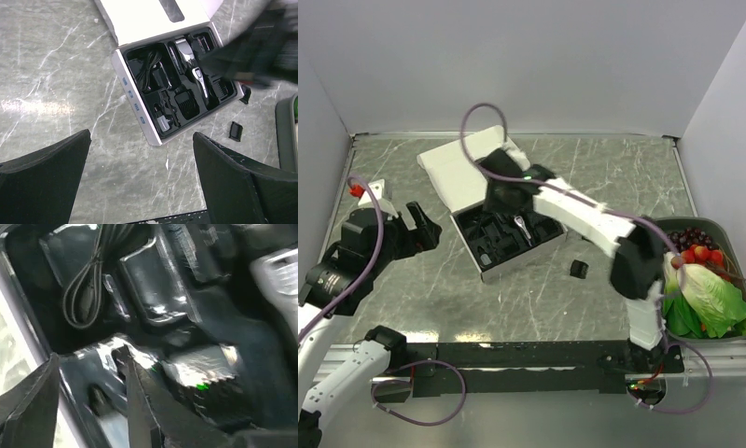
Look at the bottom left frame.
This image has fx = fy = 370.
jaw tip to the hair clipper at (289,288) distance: 12 cm
